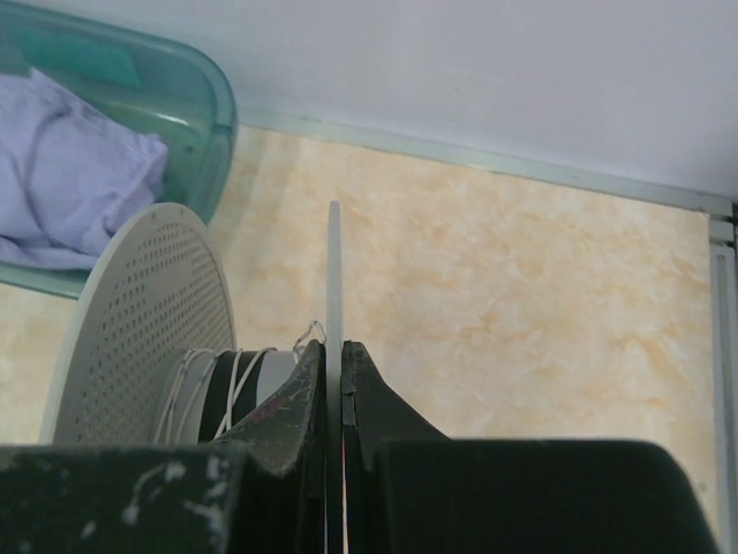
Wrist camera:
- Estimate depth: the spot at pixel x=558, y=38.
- ~40.9 centimetres
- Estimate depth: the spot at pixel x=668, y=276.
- ~51.1 centimetres
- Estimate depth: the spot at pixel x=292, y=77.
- ~50.5 centimetres
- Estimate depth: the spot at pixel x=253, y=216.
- ~49.5 centimetres
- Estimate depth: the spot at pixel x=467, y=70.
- ~45.9 centimetres
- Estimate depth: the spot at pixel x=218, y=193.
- ~42.7 centimetres
